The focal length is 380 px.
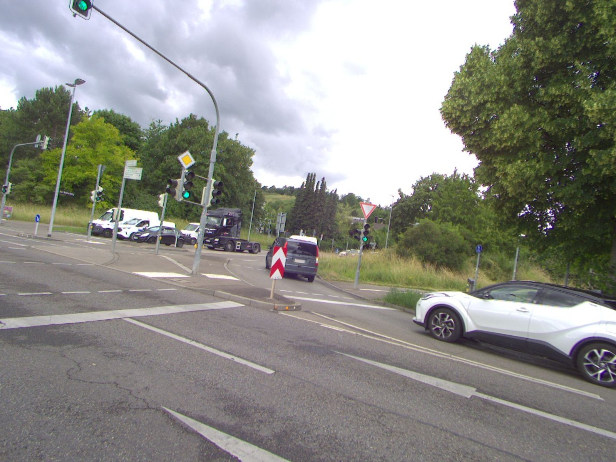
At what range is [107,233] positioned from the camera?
31.2 metres

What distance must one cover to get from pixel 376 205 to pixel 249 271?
22.0 ft

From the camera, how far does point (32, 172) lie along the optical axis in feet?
144

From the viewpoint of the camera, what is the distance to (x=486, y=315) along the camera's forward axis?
749 cm

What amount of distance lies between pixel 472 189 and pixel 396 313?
2694 cm

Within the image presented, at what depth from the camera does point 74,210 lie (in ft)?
146

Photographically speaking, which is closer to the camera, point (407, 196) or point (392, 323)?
point (392, 323)

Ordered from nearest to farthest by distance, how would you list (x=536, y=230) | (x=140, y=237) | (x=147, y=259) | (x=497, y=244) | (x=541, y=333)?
1. (x=541, y=333)
2. (x=536, y=230)
3. (x=147, y=259)
4. (x=140, y=237)
5. (x=497, y=244)

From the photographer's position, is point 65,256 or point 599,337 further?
point 65,256

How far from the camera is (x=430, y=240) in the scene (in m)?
26.8

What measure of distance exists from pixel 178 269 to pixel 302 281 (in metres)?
6.27

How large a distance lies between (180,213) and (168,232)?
27.0 m

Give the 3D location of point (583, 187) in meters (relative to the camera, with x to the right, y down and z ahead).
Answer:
(7.02, -1.07, 9.81)

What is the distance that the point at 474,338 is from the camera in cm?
752

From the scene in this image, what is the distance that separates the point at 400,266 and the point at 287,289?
43.7ft

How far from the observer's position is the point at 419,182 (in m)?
46.8

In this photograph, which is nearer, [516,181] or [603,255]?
[516,181]

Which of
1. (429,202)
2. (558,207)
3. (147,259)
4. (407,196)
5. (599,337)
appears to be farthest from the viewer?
(407,196)

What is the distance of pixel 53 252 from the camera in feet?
43.6

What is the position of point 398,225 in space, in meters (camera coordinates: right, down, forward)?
(10.76, -0.62, 45.45)

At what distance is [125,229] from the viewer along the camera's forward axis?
2942 centimetres

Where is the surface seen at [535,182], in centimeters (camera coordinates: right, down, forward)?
(566, -116, 957)

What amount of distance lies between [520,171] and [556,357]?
4.61 metres
